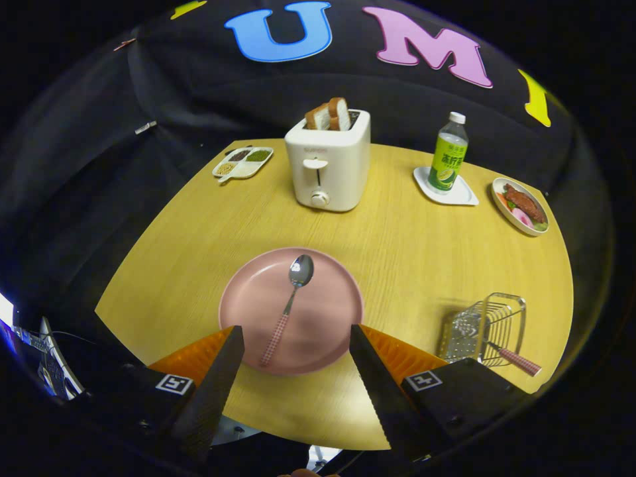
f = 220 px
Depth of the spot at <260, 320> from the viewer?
27.1 cm
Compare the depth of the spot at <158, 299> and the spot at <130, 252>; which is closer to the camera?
the spot at <158, 299>
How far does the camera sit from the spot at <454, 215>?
37.5 cm
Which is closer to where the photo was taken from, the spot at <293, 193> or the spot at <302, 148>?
the spot at <302, 148>
